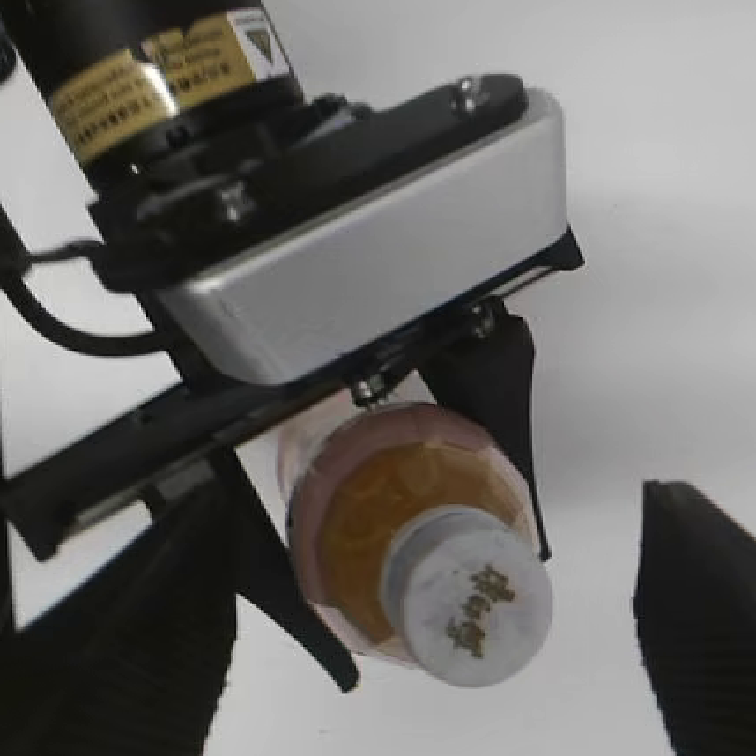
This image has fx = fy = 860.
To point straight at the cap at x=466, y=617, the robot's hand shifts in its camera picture down.
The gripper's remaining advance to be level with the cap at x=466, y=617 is 0.03 m.
